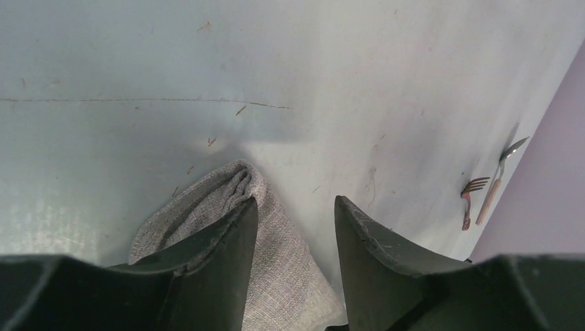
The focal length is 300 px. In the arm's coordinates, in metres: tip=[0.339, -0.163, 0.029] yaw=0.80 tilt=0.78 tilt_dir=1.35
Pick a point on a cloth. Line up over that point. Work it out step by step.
Cloth: at (293, 303)
Where the gripper would land: (272, 188)
Offset right in the picture ≈ 0.002 m
Offset up in the picture ≈ -0.082 m
Picture right, in the arm's axes = (cos(yaw), sin(yaw)) = (cos(0.80), sin(0.80)) = (0.697, 0.717)
Picture up, in the arm's axes = (-sin(yaw), cos(yaw)) = (-0.717, 0.697)
Move = offset right × picture right + offset up × picture up = 0.002 × (0.697, 0.717) + (-0.082) × (-0.717, 0.697) = (0.060, -0.056) m
New position = tip + move = (0.339, -0.163) + (0.060, -0.056) = (0.399, -0.219) m
Distance to move = √(0.060² + (-0.056)²) = 0.082 m
Lined up before the move (within 0.02 m)? 0.082 ≥ 0.02, so no
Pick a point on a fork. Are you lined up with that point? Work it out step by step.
Fork: at (476, 184)
Where the gripper would land: (272, 188)
Offset right in the picture ≈ 0.394 m
Offset up in the picture ≈ -0.162 m
Picture right, in the arm's axes = (cos(yaw), sin(yaw)) = (cos(0.80), sin(0.80)) = (0.697, 0.717)
Picture up, in the arm's axes = (-sin(yaw), cos(yaw)) = (-0.717, 0.697)
Move = offset right × picture right + offset up × picture up = 0.394 × (0.697, 0.717) + (-0.162) × (-0.717, 0.697) = (0.391, 0.170) m
New position = tip + move = (0.339, -0.163) + (0.391, 0.170) = (0.730, 0.007) m
Distance to move = √(0.391² + 0.170²) = 0.426 m
Lined up (within 0.02 m)? 0.426 ≥ 0.02, so no
